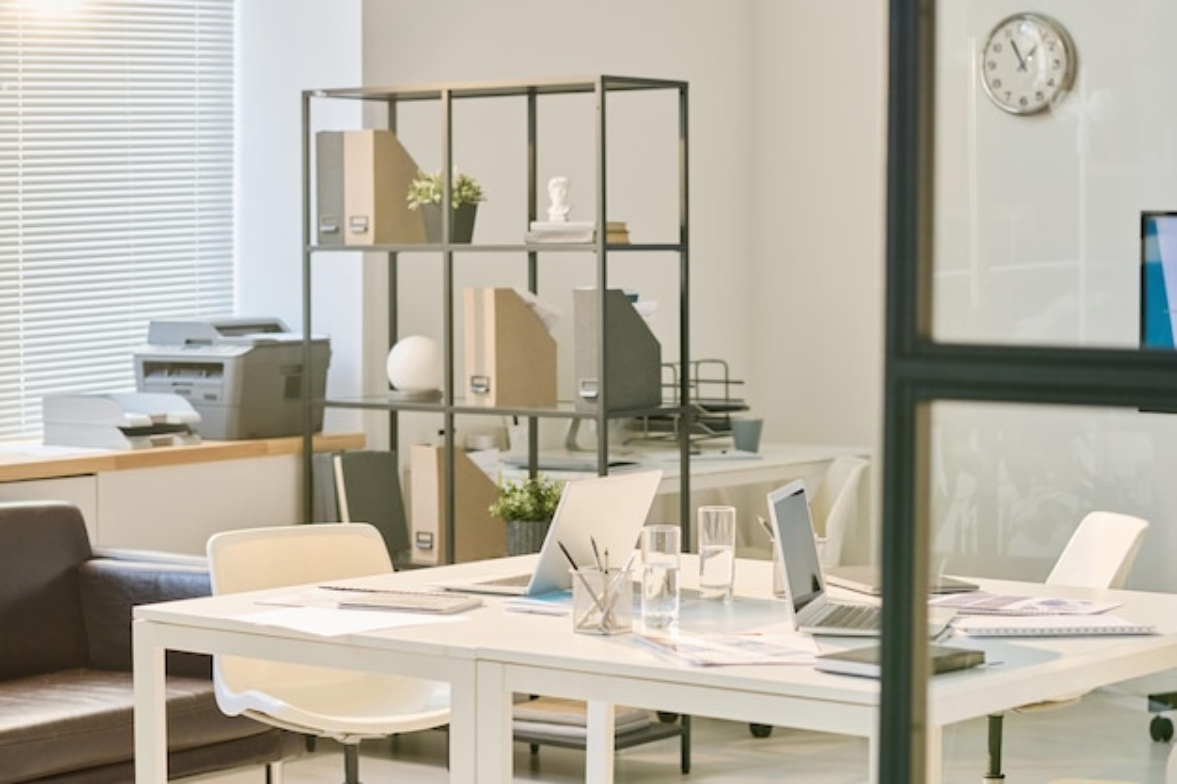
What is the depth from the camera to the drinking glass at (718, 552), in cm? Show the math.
Edges: (716, 506), (716, 598)
True span parallel to the image plane ≈ 16.5 cm
Span in the image = 598 - 506 = 92 px
Focal length ≈ 2910 px
Depth = focal length · true span / span in the image = 2910 · 16.5 / 92 = 521.9 cm
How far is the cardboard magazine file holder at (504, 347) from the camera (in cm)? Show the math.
Edges: (508, 287), (508, 407)
True span parallel to the image plane ≈ 33.5 cm
Span in the image = 407 - 287 = 120 px
Depth = focal length · true span / span in the image = 2910 · 33.5 / 120 = 812.4 cm
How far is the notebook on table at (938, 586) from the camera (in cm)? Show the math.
Edges: (824, 570), (978, 590)
True span parallel to the image plane ≈ 29.7 cm
Span in the image = √((978 - 824)² + (590 - 570)²) = 155 px
Depth = focal length · true span / span in the image = 2910 · 29.7 / 155 = 557.6 cm
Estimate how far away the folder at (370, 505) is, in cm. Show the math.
Edges: (378, 451), (397, 569)
True span parallel to the image plane ≈ 35.1 cm
Span in the image = √((397 - 378)² + (569 - 451)²) = 120 px
Depth = focal length · true span / span in the image = 2910 · 35.1 / 120 = 851.2 cm
